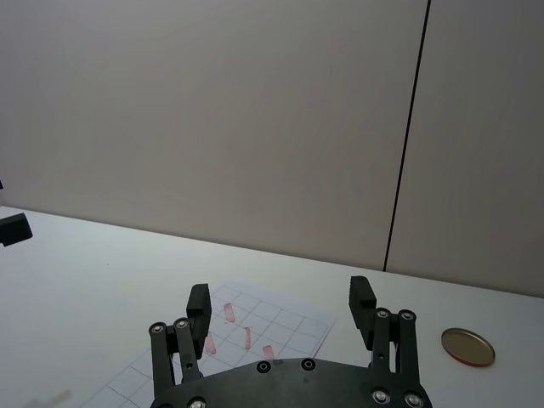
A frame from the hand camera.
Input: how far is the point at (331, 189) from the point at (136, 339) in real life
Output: 38.9 centimeters
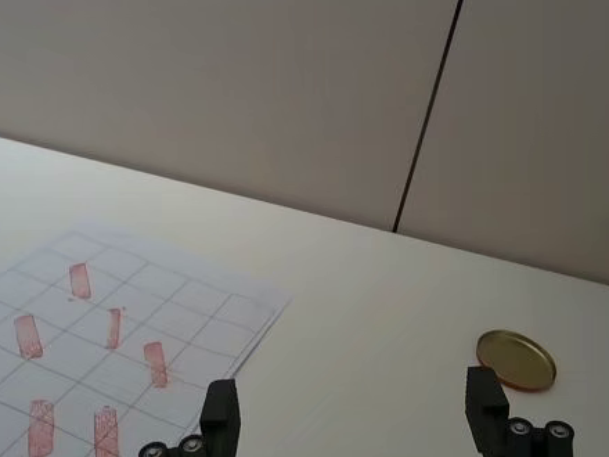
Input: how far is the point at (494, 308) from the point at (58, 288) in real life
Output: 36.4 centimeters
